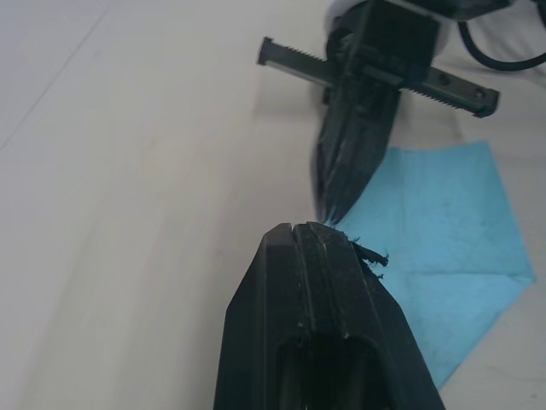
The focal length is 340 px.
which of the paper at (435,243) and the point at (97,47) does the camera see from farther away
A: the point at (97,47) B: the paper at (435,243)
A: the point at (97,47)

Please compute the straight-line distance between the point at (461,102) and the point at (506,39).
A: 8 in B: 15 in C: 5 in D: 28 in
C: 5 in

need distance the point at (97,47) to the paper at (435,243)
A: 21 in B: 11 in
B: 11 in

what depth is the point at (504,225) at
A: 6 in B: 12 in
A: 6 in

